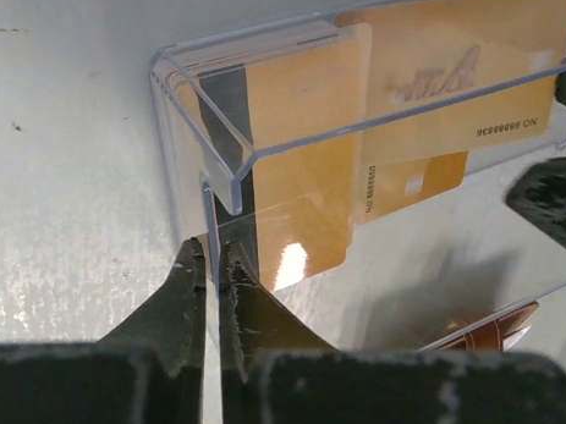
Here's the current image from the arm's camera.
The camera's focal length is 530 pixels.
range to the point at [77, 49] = 128 mm
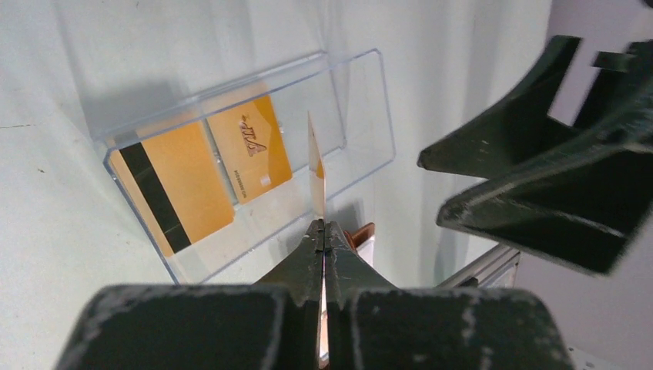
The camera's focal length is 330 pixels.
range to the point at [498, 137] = 227 mm
